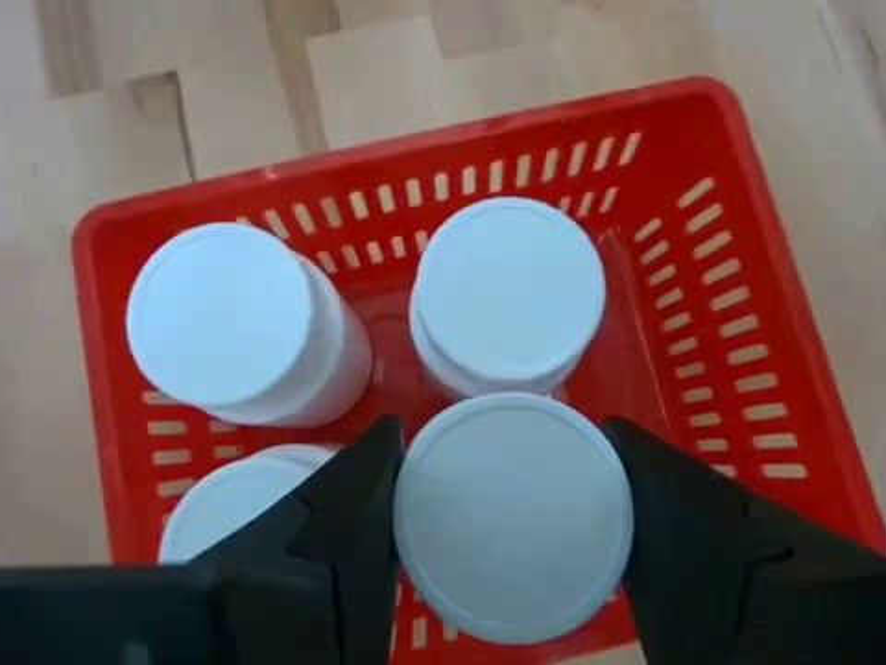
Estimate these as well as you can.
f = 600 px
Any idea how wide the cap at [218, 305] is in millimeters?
35
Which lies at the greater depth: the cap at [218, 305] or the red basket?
red basket
